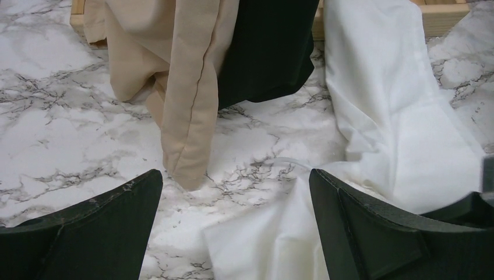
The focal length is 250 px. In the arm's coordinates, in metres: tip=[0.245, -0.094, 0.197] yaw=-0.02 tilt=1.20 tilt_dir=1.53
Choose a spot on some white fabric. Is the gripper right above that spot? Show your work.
White fabric: at (384, 116)
Going straight down, the gripper lands at: (233, 204)
Gap right in the picture ~ 0.193 m
Gap up in the picture ~ 0.106 m
Picture right, in the arm's axes = (cos(yaw), sin(yaw)) = (cos(-0.02), sin(-0.02)) = (1.000, -0.020)
Picture up, in the arm's axes = (-sin(yaw), cos(yaw)) = (0.020, 1.000)
Move = gap right * picture right + gap up * picture up = 0.193 * (1.000, -0.020) + 0.106 * (0.020, 1.000) = (0.195, 0.102) m
Target = tip + move = (0.245, -0.094) + (0.195, 0.102) = (0.440, 0.008) m
Distance to move = sqrt(0.195**2 + 0.102**2) = 0.220 m
Lined up (within 0.02 m)? 0.220 >= 0.02, so no
